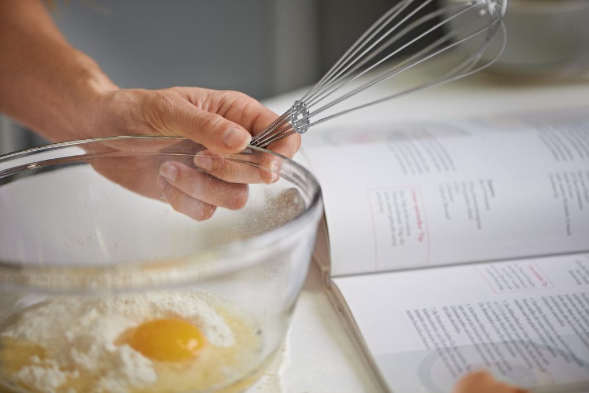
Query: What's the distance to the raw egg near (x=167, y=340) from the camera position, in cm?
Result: About 47.3 cm.
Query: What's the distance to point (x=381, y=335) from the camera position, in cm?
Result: About 53.6 cm.
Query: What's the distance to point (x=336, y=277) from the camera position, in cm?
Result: About 60.4 cm.
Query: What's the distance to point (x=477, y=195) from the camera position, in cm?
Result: About 62.9 cm.
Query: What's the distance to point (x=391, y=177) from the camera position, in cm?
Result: About 63.6 cm.
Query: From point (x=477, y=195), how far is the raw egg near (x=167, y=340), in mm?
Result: About 259 mm.
